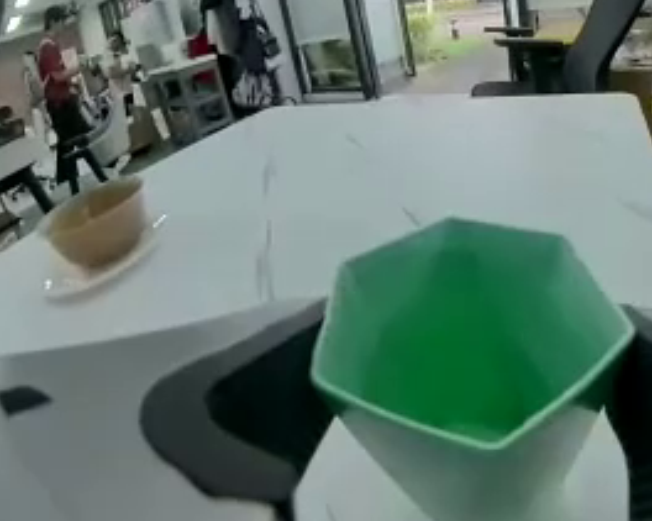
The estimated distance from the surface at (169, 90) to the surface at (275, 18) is 1.30 metres.
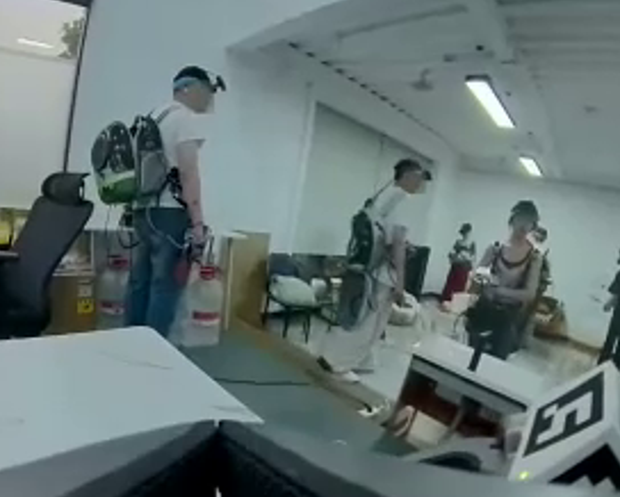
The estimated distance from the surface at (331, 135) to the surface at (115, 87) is 2.42 metres.
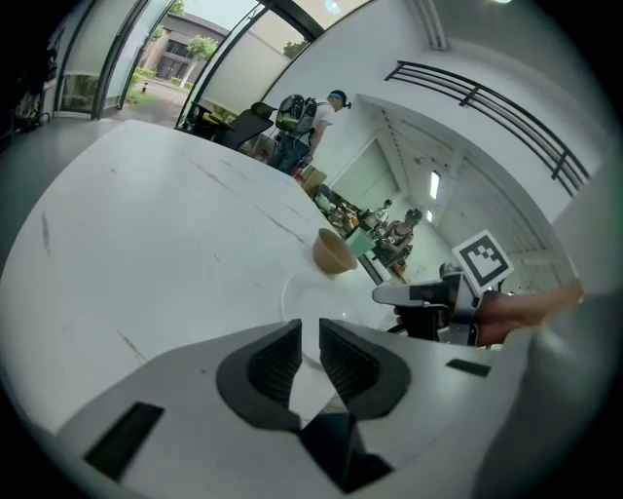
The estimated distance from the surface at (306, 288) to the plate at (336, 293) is 0.08 metres.
